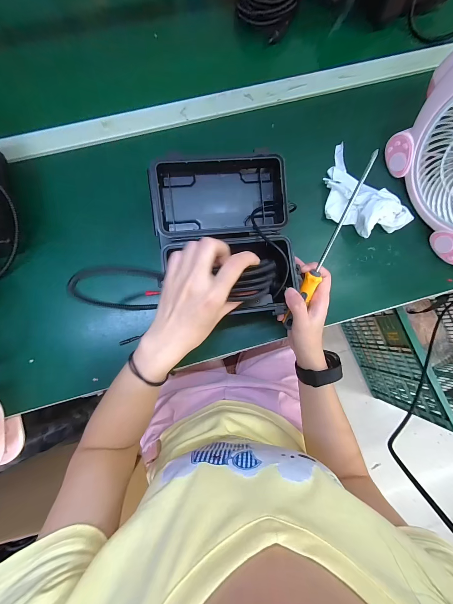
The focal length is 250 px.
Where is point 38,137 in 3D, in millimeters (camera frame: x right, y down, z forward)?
(-298, -261, 393)

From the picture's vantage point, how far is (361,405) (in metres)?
1.09

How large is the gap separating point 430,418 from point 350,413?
1.299 ft

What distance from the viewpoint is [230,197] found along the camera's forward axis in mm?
358

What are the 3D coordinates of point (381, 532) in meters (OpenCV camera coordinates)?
(0.126, 0.188, 0.202)

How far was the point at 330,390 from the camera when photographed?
1.216ft

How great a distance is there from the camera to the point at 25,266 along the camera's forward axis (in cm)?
38.8

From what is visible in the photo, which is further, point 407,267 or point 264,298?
point 407,267

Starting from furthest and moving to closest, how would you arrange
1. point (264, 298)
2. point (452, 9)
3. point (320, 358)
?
1. point (452, 9)
2. point (320, 358)
3. point (264, 298)

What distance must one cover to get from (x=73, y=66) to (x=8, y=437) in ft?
3.03

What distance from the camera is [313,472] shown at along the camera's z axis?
0.829ft

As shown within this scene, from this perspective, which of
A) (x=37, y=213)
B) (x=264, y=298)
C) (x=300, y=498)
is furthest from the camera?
(x=37, y=213)

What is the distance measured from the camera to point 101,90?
74.4cm

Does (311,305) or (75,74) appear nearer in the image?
(311,305)

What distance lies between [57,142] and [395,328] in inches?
37.83

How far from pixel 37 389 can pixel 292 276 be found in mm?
417

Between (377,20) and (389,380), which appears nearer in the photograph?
(377,20)

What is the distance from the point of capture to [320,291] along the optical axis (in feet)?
1.13

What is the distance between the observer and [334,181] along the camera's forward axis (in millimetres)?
421

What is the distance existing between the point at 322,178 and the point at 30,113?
87.5 cm

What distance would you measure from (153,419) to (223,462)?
0.28m

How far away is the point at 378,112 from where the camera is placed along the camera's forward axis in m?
0.42

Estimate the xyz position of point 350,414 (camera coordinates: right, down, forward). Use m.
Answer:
(0.568, 0.512, 1.133)
